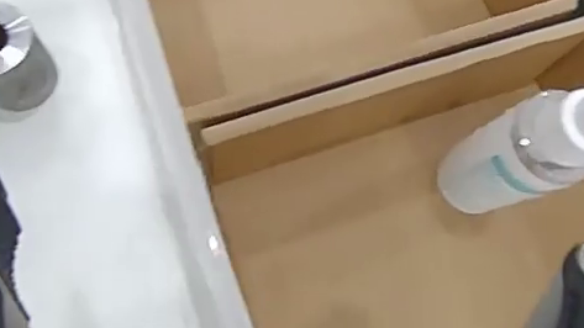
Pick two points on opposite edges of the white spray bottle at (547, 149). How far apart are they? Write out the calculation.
Actual size: about 4.0 cm
Edges: (523, 100), (567, 188)
Apparent size = sqrt((567 - 523)^2 + (188 - 100)^2) = 98 px
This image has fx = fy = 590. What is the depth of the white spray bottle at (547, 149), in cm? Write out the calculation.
Depth = focal length * actual size / apparent size = 590 * 4.0 / 98 = 24.1 cm
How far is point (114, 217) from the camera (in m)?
0.300
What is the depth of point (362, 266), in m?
0.304
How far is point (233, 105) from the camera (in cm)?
25.8
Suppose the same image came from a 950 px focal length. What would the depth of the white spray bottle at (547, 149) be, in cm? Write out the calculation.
Depth = focal length * actual size / apparent size = 950 * 4.0 / 98 = 38.8 cm
